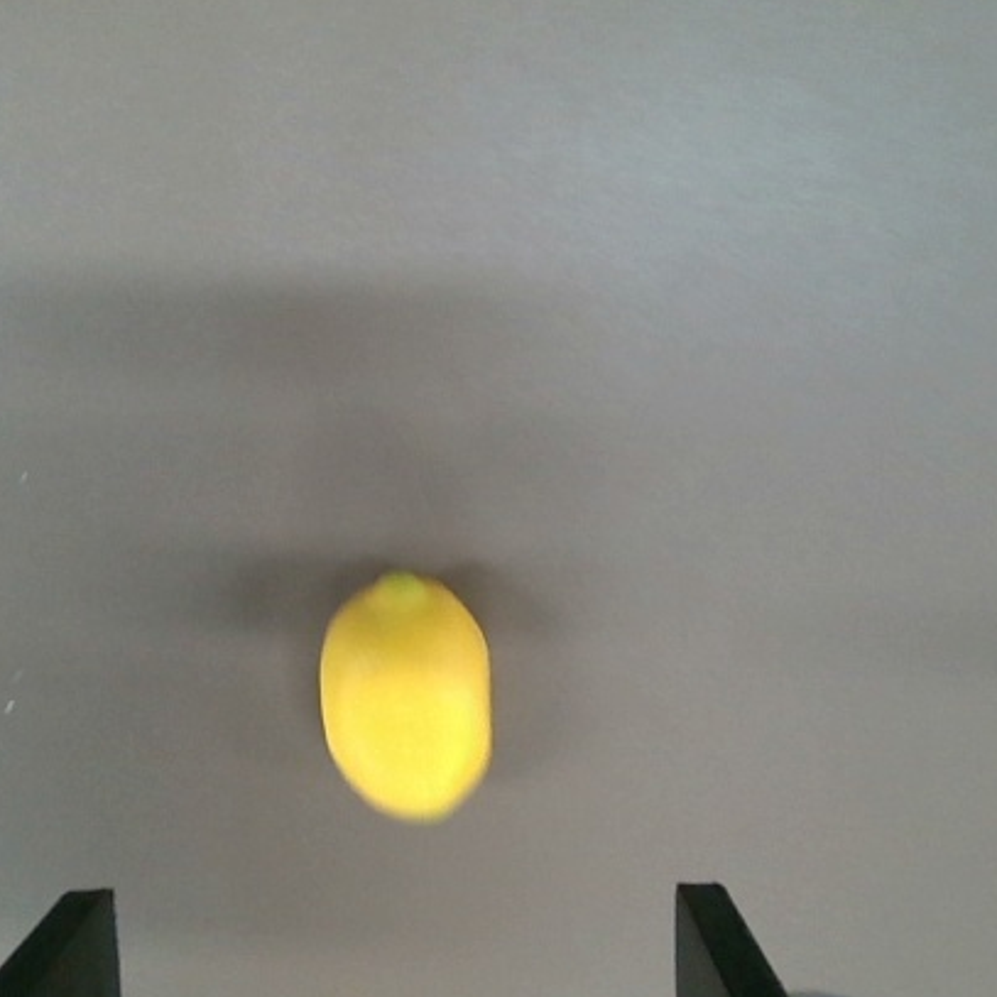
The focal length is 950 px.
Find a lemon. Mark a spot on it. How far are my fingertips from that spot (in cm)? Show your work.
Where the fingertips would meet: pixel (397, 902), depth ~ 16.4 cm
Lemon: pixel (407, 662), depth ~ 31.9 cm
Forward = object depth - fingertip depth = 31.9 - 16.4 = 15.5 cm
Right of the fingertips ~ -0.7 cm
Down from the fingertips ~ -2.4 cm
Straight-line distance = sqrt(forward**2 + right**2 + down**2) = sqrt(15.5**2 + (-0.7)**2 + (-2.4)**2) = 15.7 cm
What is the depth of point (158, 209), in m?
0.325
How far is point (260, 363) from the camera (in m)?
0.339
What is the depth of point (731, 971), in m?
0.121
